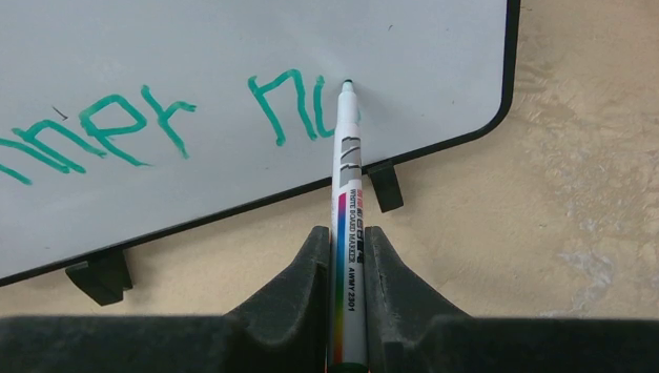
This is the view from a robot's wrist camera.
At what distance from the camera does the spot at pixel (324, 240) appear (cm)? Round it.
Approx. 13 cm
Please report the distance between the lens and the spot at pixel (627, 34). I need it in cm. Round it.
Approx. 26 cm
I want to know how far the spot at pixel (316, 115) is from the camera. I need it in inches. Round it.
Approx. 8 in
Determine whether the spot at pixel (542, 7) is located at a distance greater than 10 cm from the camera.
Yep
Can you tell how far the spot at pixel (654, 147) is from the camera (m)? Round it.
Approx. 0.25 m
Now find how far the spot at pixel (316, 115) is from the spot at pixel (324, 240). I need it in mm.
Approx. 86 mm
